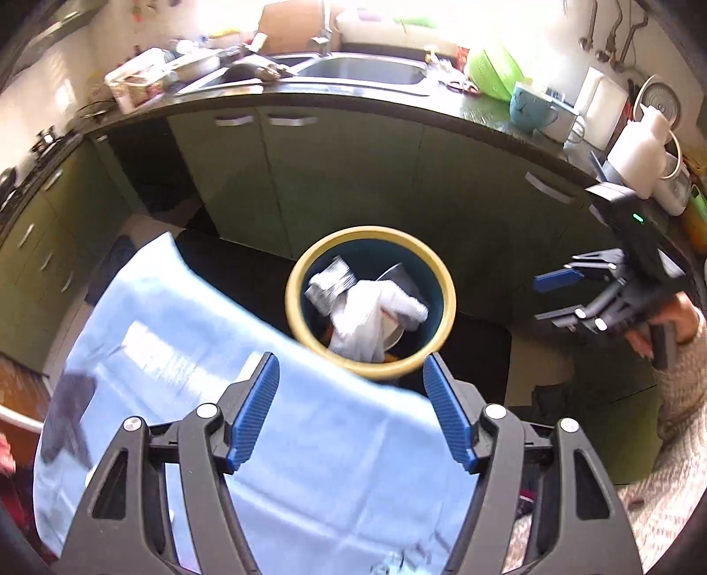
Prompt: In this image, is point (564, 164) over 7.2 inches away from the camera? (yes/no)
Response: Yes

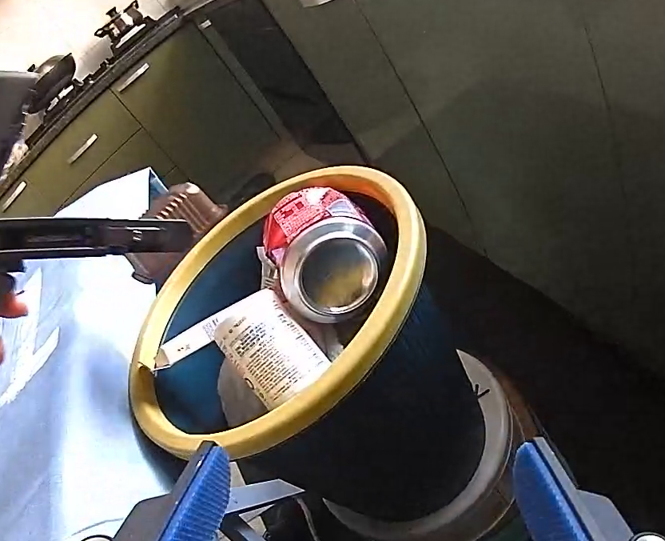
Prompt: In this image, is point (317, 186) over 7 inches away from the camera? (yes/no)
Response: Yes

